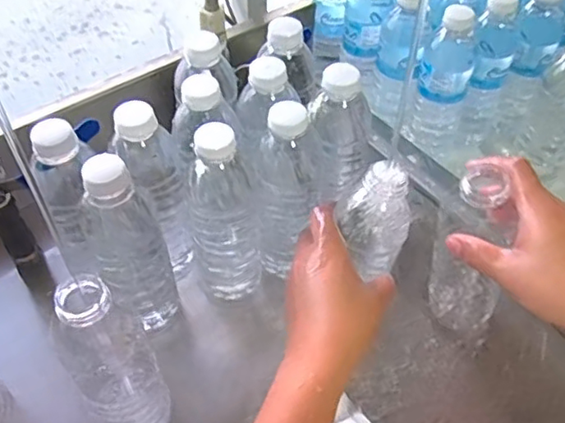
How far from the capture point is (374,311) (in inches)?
17.06

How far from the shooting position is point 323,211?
0.464m

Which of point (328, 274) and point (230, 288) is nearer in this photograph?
point (328, 274)

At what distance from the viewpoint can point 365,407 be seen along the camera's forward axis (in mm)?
527

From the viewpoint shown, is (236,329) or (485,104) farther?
(485,104)

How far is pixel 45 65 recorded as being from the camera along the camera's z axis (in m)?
0.689

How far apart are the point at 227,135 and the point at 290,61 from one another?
0.458ft

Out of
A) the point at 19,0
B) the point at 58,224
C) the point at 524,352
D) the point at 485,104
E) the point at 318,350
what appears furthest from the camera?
the point at 485,104

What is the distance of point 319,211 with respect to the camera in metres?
0.468

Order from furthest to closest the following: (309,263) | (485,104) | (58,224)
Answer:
(485,104) → (58,224) → (309,263)

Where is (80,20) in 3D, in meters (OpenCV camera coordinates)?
(-0.229, -0.216, 0.680)

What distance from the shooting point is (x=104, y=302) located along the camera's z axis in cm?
37.2

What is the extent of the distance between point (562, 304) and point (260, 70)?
29.3cm

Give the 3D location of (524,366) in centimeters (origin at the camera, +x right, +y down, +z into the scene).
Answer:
(22.3, 14.3, 55.4)

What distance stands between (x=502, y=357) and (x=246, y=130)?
317 mm

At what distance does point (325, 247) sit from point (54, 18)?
0.431 meters

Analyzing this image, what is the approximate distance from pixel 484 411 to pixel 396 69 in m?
0.391

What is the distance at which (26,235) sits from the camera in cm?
64.1

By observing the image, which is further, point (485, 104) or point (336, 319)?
point (485, 104)

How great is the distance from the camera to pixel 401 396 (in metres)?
0.535

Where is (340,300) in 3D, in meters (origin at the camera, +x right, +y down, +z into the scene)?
(0.040, 0.062, 0.417)

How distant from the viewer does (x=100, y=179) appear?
0.430 meters

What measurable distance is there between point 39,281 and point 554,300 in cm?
53.2
